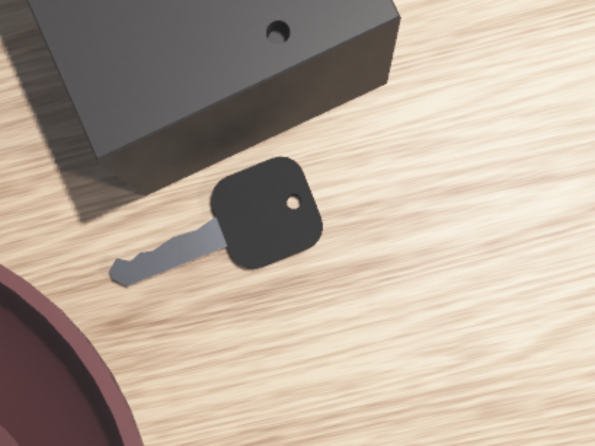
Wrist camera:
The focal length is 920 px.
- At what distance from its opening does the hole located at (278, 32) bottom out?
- about 0.5 cm
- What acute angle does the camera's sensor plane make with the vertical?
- about 83°
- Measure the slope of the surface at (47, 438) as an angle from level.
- about 40°
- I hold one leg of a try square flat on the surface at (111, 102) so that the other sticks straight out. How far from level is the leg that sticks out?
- about 90°
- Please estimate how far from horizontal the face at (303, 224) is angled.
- about 0°
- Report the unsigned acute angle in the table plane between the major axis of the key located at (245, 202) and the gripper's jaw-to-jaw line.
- about 21°
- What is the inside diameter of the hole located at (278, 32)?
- about 0.5 cm
